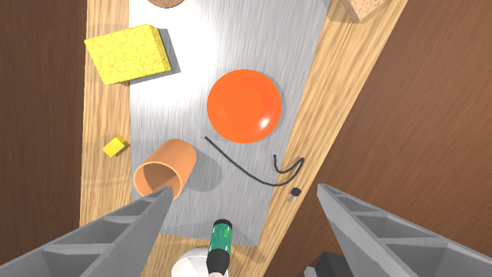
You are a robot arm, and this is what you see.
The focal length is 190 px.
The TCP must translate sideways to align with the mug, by 17.0 centimetres left.
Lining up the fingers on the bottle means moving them 5.3 centimetres left and 27.9 centimetres down.
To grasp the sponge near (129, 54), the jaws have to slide left.
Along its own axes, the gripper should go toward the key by 11.9 centimetres right and 20.1 centimetres down.
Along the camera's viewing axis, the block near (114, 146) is 39.5 centimetres out.
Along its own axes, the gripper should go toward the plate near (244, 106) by 0.0 centimetres left and 0.6 centimetres up.
